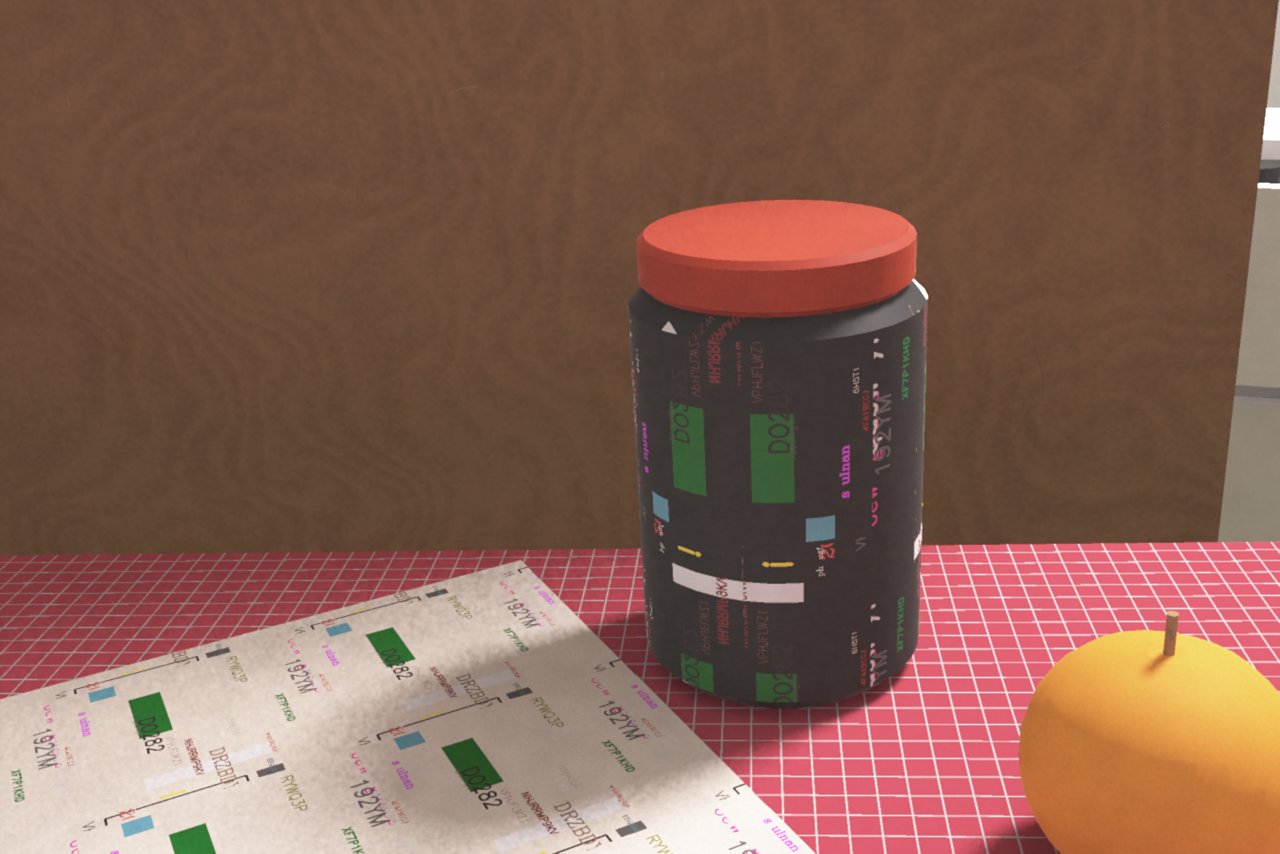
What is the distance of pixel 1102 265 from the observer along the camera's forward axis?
56.3 centimetres

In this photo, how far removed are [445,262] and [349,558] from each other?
0.483 ft

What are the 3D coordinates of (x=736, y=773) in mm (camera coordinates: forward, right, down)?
(366, 26, 93)

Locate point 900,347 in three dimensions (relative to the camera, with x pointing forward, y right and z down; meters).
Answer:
(0.362, 0.069, -0.021)

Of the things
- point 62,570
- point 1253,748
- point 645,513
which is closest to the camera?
point 1253,748

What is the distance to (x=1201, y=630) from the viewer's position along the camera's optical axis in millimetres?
423

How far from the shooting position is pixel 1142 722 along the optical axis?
0.291m

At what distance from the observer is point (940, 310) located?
22.63 inches

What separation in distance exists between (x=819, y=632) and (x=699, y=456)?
0.199 ft

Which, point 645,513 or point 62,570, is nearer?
point 645,513

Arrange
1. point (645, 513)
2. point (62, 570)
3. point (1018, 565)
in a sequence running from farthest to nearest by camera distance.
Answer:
1. point (62, 570)
2. point (1018, 565)
3. point (645, 513)

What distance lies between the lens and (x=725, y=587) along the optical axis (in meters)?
0.378

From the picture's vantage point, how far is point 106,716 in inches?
16.08

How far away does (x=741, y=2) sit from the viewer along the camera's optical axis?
536mm

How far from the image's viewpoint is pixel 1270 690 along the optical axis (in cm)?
30.2

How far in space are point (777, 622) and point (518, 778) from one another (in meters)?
0.082

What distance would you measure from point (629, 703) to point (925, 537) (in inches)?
9.93

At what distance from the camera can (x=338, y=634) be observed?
448mm

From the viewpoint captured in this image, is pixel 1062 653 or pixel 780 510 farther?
pixel 1062 653

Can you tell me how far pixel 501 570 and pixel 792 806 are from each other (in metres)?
0.167

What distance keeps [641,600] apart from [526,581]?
0.044 m

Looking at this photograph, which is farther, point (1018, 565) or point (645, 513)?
point (1018, 565)

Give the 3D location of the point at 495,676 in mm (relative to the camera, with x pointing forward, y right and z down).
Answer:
(418, -44, 77)
